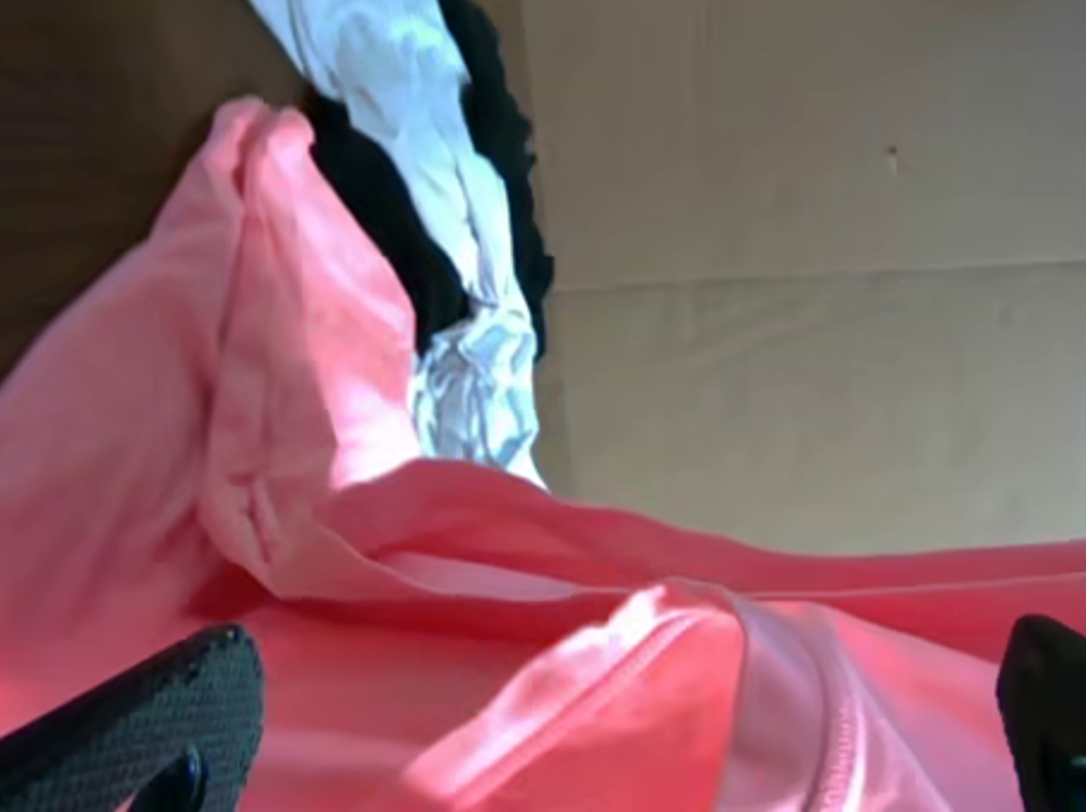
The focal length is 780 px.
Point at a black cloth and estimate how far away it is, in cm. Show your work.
Position in the image: (356, 166)
Endpoints: (318, 94), (446, 327)
Size in pixels = √((446 - 318)² + (327 - 94)²) = 266 px
Real size ≈ 16.2 cm
Depth = focal length × real size / size in pixels = 780 × 16.2 / 266 = 47.5 cm
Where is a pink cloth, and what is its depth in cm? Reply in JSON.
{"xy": [255, 511], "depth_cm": 34.0}
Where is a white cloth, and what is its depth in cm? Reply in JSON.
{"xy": [346, 1], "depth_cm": 44.2}
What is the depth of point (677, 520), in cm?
93.9
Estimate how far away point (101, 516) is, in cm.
30.6
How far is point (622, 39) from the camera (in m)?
0.793
